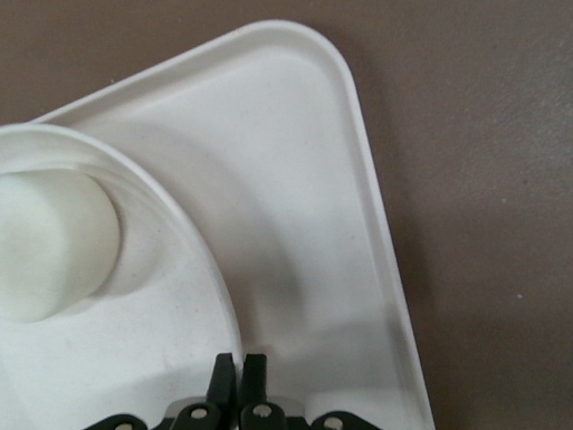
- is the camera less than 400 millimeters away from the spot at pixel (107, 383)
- Yep.
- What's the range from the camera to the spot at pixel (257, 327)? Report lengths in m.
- Approx. 0.175 meters.
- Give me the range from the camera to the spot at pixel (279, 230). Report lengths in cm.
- Approx. 17.1 centimeters.
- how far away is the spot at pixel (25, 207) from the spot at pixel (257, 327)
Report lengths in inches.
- Approx. 3.9 inches.
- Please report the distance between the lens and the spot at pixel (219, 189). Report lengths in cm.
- Approx. 17.9 centimeters.
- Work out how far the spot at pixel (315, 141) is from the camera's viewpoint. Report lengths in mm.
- Approx. 165 millimeters.
